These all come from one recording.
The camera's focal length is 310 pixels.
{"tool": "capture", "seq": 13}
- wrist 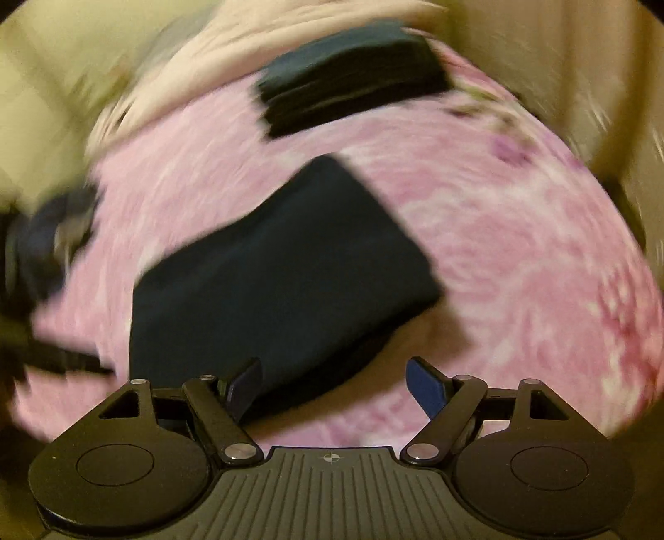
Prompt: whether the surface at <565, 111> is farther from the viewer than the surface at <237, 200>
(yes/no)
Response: yes

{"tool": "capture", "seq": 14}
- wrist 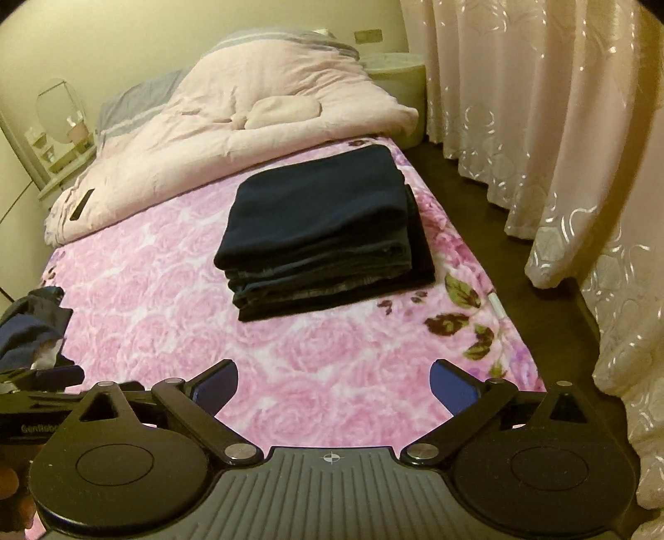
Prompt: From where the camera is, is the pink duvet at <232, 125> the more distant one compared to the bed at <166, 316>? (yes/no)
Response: yes

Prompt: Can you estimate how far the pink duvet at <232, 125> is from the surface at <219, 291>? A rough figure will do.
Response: 663 millimeters

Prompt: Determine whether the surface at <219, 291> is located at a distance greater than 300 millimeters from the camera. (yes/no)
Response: yes

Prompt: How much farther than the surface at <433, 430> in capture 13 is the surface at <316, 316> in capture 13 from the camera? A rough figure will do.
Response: 148 millimeters

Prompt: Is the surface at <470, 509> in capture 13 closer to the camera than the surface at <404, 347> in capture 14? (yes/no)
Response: yes

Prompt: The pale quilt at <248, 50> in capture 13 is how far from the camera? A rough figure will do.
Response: 762 millimeters

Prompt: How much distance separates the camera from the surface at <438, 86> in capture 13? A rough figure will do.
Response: 402 millimeters

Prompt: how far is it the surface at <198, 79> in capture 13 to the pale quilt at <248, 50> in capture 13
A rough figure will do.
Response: 206 millimeters

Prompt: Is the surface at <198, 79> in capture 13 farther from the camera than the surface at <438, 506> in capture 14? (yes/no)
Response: yes

